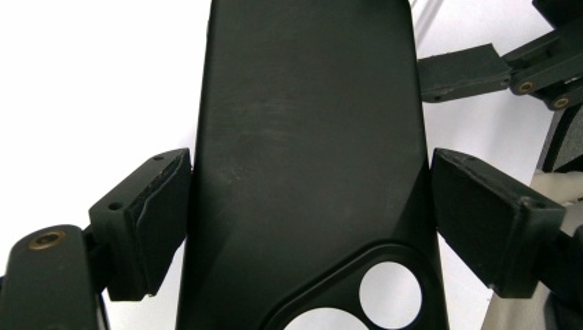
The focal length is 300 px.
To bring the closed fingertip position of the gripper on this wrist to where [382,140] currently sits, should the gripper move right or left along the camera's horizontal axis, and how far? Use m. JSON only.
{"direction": "right", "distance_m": 0.018}

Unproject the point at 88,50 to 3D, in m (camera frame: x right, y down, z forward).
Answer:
(-0.172, -0.097, 0.250)

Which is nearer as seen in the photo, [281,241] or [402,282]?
[281,241]

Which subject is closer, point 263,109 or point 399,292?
point 263,109

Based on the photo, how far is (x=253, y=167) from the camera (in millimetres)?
88

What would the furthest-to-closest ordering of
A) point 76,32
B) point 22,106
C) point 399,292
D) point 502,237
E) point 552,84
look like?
1. point 76,32
2. point 22,106
3. point 399,292
4. point 552,84
5. point 502,237

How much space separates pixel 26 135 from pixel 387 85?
0.880 feet

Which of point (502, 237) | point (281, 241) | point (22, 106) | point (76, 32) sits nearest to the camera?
point (502, 237)

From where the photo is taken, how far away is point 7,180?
21.7 centimetres

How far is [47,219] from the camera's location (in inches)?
8.30

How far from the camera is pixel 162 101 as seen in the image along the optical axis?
0.24m

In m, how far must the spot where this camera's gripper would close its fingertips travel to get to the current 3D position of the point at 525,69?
0.10

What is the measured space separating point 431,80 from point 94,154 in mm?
234

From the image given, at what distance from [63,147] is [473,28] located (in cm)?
36.9

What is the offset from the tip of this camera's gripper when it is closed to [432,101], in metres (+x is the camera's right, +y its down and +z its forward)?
(0.056, -0.032, 0.027)

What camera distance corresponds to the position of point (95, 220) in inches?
2.51

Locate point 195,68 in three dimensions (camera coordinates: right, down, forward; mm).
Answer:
(-81, -82, 251)

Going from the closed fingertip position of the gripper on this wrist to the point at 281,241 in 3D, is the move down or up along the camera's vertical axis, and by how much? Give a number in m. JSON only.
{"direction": "down", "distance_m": 0.019}

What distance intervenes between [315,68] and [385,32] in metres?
0.03

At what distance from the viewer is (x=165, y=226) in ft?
0.25

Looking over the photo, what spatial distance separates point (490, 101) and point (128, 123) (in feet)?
1.00

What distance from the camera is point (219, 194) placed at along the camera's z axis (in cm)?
8.6

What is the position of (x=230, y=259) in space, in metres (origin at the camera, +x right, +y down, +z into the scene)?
(-0.017, 0.025, 0.081)

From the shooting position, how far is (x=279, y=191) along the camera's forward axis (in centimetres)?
8.6

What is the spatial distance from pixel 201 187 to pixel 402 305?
0.606 ft

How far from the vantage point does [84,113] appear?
0.23 m

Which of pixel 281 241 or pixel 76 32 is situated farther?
pixel 76 32
